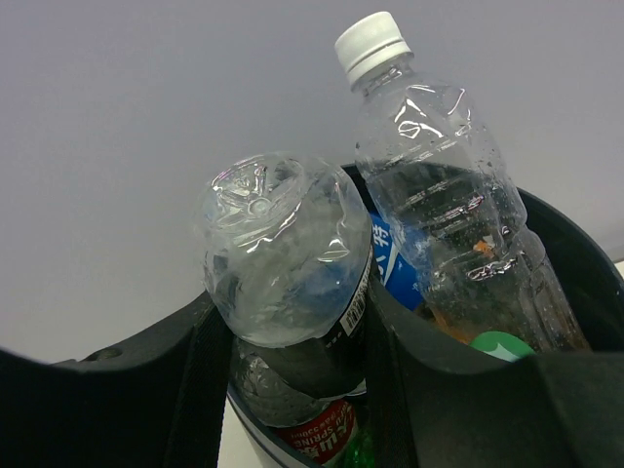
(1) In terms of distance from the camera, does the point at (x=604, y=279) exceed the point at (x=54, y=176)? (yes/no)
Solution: No.
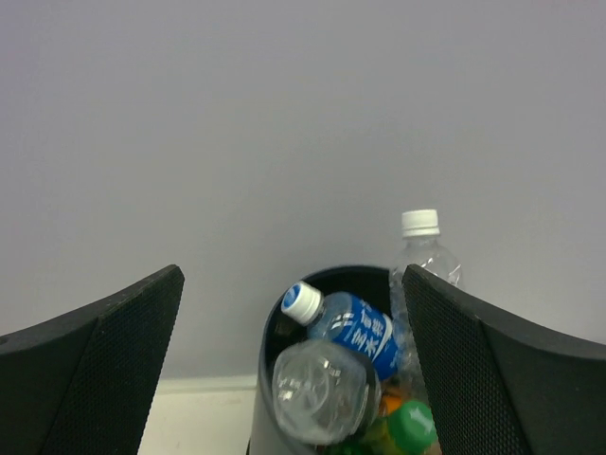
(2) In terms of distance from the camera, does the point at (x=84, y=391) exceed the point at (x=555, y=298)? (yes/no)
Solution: No.
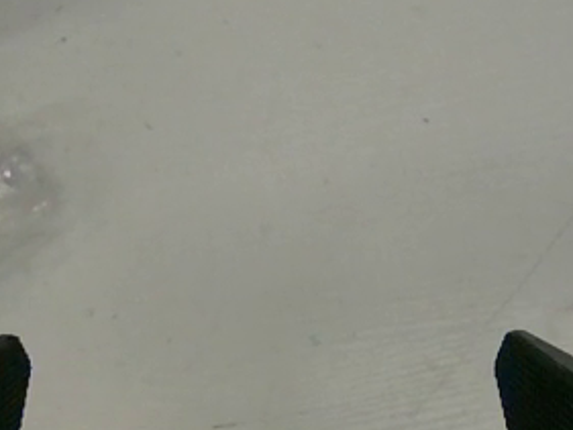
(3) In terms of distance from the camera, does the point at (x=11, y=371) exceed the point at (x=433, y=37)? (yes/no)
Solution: No.
